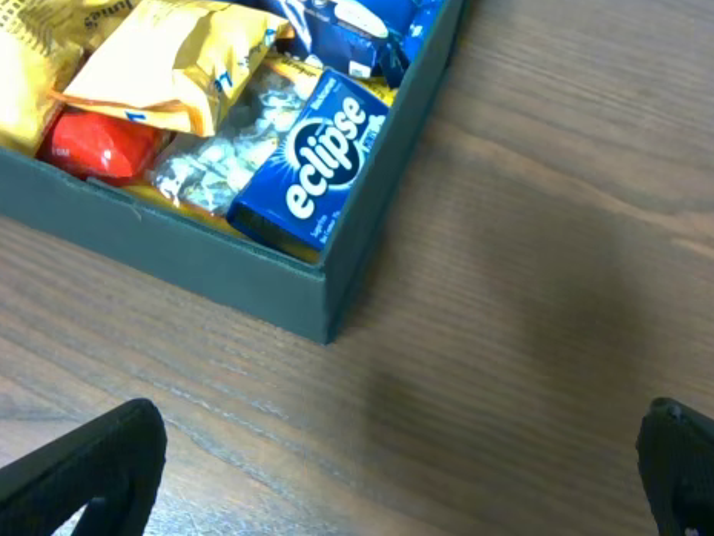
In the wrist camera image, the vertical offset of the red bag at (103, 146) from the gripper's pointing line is 3.2 cm up.
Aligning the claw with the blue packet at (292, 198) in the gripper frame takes 3.6 cm left and 1.8 cm up.
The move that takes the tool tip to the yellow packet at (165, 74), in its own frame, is 8.0 cm left, 5.8 cm up and 10.9 cm forward.
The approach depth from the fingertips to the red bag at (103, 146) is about 11.3 cm.
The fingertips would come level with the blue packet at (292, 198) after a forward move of 9.3 cm.
